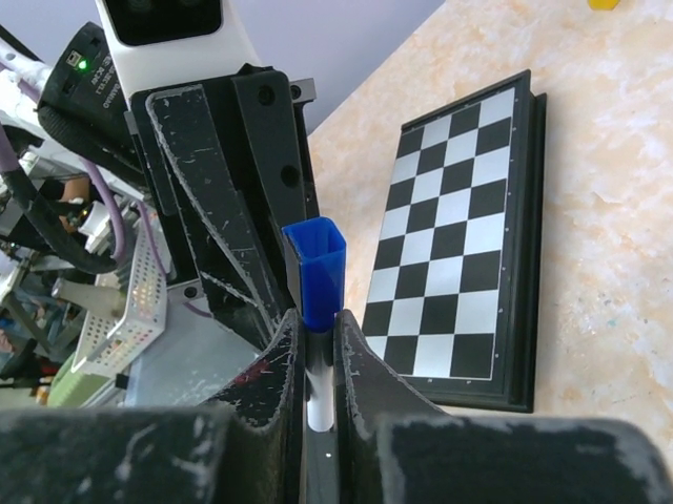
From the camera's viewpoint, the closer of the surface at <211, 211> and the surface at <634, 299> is the surface at <211, 211>.
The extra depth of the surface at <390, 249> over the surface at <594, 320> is 5 inches.
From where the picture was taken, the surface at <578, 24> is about 19 inches away.
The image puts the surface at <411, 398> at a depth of 3 inches.
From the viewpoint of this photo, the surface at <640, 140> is 15 inches away.
